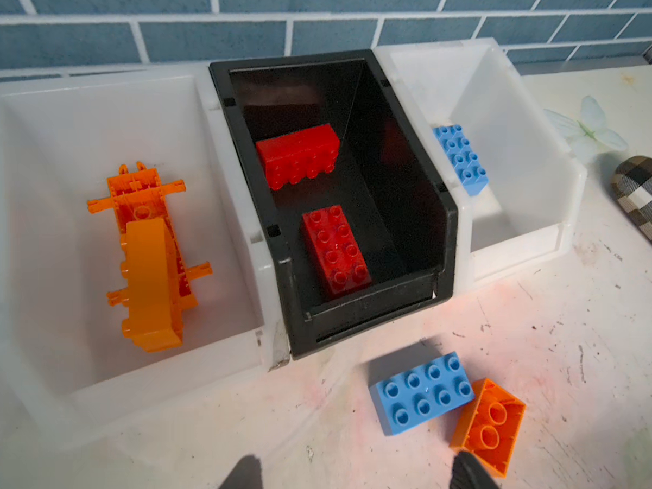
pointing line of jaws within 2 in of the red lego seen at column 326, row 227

Yes.

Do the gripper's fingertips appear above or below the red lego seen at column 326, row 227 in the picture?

Below.

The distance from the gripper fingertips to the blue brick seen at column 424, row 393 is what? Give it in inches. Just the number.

6.1

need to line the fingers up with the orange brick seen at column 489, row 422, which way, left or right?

right

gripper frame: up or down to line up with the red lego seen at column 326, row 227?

down

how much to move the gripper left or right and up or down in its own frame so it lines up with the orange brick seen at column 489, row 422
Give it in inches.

3.4 right, 4.5 down

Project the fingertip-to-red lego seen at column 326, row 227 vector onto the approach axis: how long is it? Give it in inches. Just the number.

7.4

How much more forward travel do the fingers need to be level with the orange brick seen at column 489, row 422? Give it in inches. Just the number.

4.1

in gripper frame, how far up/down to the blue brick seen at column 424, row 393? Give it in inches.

3.9 down

